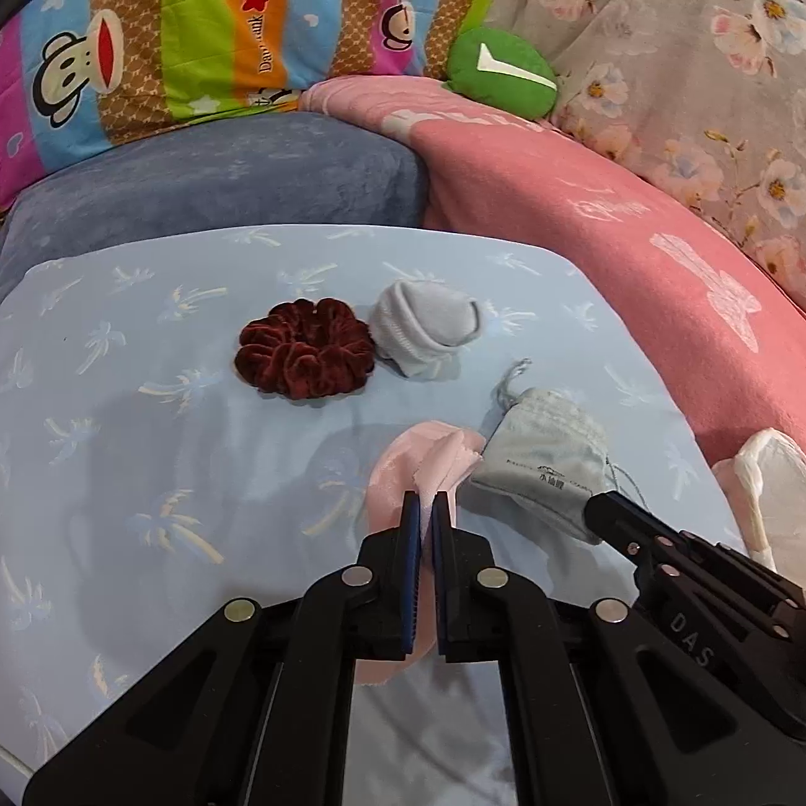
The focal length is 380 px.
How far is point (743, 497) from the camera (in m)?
0.247
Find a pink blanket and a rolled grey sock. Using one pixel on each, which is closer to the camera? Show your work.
Pink blanket: at (638, 261), depth ≈ 39.4 cm
Rolled grey sock: at (426, 326), depth ≈ 20.9 cm
Depths: 20.9 < 39.4
Closer: rolled grey sock
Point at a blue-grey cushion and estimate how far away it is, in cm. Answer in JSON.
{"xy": [204, 180], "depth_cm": 37.1}
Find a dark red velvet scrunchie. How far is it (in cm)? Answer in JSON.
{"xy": [305, 355], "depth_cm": 19.5}
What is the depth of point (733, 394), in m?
0.356
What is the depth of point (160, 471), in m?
0.163
